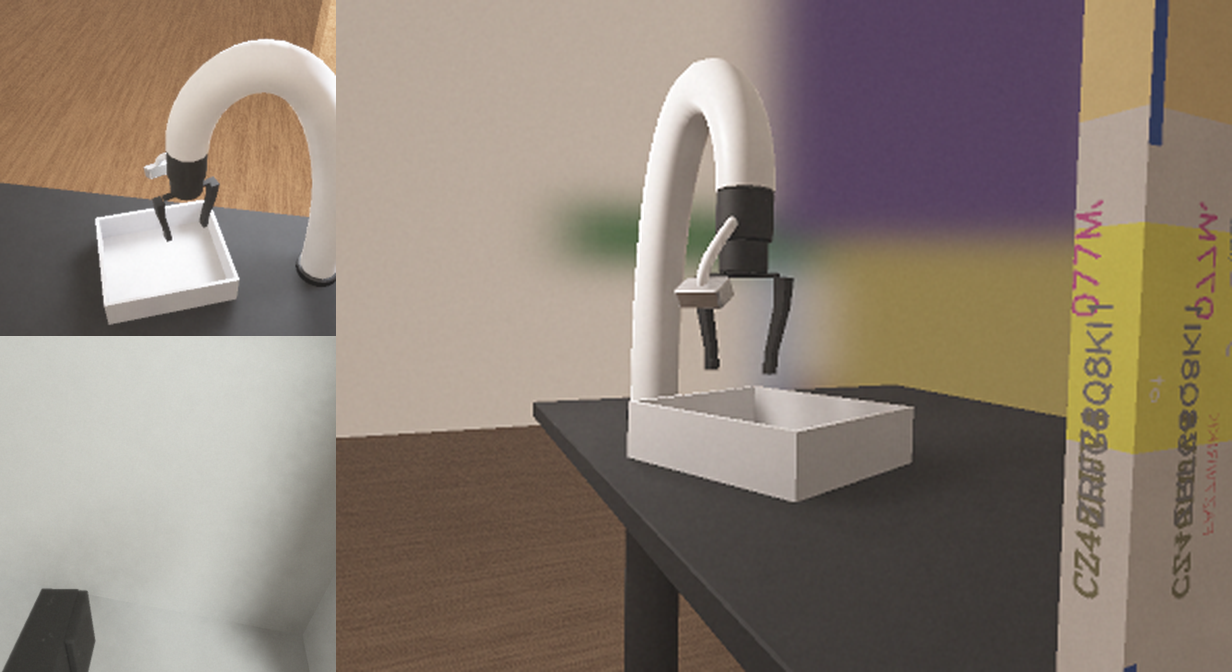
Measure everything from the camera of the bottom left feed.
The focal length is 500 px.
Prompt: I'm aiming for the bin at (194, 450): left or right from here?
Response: Left

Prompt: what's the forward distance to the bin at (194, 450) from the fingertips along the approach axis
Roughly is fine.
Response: 10 cm

